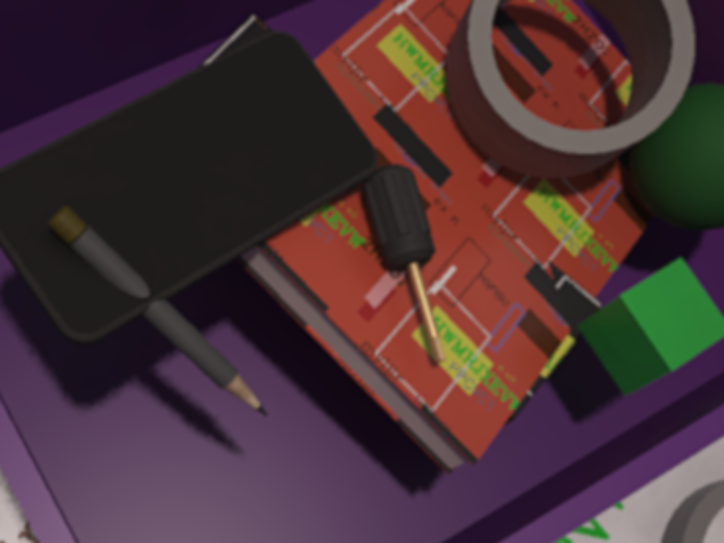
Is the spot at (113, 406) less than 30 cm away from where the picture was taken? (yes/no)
no
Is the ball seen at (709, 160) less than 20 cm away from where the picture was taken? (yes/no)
no
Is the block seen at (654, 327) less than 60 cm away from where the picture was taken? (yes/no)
yes
